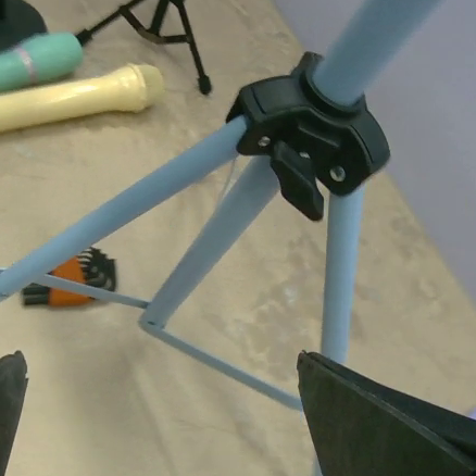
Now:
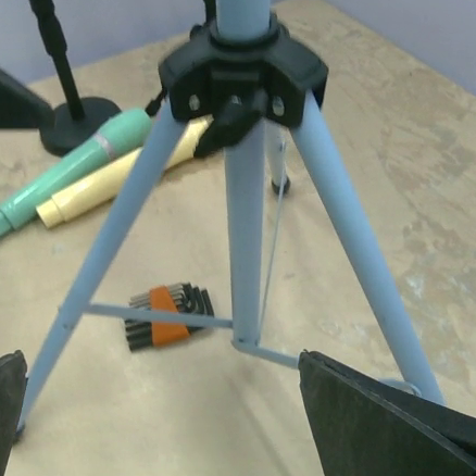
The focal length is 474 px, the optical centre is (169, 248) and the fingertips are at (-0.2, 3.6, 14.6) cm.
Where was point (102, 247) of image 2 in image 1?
[91, 229]
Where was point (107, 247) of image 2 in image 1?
[97, 230]
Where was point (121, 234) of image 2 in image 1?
[121, 224]
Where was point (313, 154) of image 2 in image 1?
[344, 218]
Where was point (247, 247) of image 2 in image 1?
[208, 253]
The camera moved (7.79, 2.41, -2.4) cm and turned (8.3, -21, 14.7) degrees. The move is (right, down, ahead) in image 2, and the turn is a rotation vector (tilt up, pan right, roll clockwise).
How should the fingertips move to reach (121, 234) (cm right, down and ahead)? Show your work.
Match in image 1: (121, 224)
Lens distortion: small
Without the rotation = (121, 224) rotated by (-8.3, 21, -14.7) degrees = (301, 284)
Shift in x = 301 - 121 = 180 px
Pixels from centre = 301 - 169 = 132 px
Depth = (focal length * move right - pixels from centre * move ahead) / shift = (474 * 7.79 - 132 * (-2.4)) / 180 = (3692.46 - (-316.8)) / 180 = 4009.26 / 180 = 22.3 cm
Right of the camera = (x - centre x) * depth / focal length = (121 - 169) * 22.3 / 474 = -2.3 cm
Down from the camera = (y - centre y) * depth / focal length = (234 - 248) * 22.3 / 474 = -0.7 cm
Offset = (right, down, depth) - fingertips = (-2.3, -0.7, 22.3) - (-0.2, 3.6, 14.6) = (-2.1, -4.3, 7.7) cm
Between the fingers? no
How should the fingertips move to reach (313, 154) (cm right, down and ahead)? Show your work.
Match in image 1: (344, 218)
Lens distortion: small
Without the rotation = (344, 218) rotated by (-8.3, 21, -14.7) degrees = (572, 208)
Shift in x = 572 - 313 = 259 px
Pixels from centre = 572 - 169 = 403 px
Depth = (focal length * move right - pixels from centre * move ahead) / shift = (474 * 7.79 - 403 * (-2.4)) / 259 = (3692.46 - (-967.2)) / 259 = 4659.66 / 259 = 18.0 cm
Right of the camera = (x - centre x) * depth / focal length = (313 - 169) * 18.0 / 474 = 5.5 cm
Down from the camera = (y - centre y) * depth / focal length = (154 - 248) * 18.0 / 474 = -3.6 cm
Offset = (right, down, depth) - fingertips = (5.5, -3.6, 18.0) - (-0.2, 3.6, 14.6) = (5.7, -7.2, 3.4) cm
Between the fingers? no
